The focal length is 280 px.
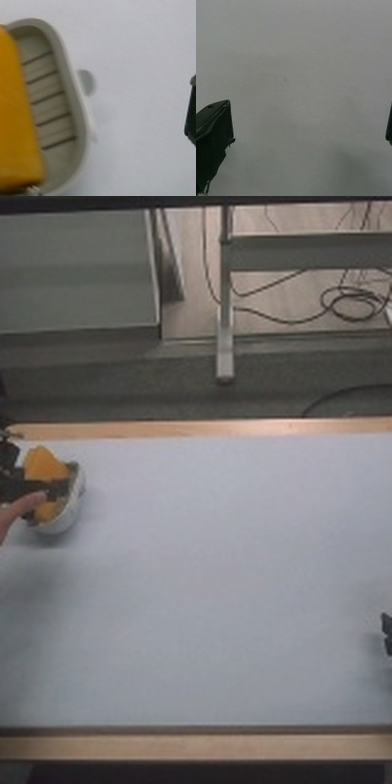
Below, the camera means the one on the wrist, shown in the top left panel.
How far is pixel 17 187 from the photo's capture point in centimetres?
15.7

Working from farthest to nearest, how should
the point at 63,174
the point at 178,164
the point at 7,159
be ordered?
the point at 178,164 → the point at 63,174 → the point at 7,159

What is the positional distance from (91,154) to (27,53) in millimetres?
94

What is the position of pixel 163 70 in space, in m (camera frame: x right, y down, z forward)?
(0.061, -0.026, 0.273)

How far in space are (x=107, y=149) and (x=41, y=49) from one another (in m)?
0.10

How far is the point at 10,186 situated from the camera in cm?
15.1

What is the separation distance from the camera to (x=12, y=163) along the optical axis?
146mm

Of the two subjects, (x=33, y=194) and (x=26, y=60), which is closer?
(x=33, y=194)

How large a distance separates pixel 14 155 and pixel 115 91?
0.12m

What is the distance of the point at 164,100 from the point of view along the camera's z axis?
25.9 cm

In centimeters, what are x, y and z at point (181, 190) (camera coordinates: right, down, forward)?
(6.5, 7.3, 22.6)

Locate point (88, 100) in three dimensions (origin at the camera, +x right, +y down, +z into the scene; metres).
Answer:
(-0.008, 0.002, 0.242)

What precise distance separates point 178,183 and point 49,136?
0.11m

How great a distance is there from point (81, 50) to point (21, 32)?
0.07 metres

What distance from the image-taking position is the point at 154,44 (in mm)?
285

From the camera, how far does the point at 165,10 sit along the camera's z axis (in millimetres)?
309

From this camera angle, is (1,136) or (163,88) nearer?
(1,136)

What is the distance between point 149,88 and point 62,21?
107 millimetres

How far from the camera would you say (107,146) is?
22.8 centimetres

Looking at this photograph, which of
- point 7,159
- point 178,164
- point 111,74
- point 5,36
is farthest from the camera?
point 111,74

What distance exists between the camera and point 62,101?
0.20m

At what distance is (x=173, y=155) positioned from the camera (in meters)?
0.24

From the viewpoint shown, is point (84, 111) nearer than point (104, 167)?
Yes
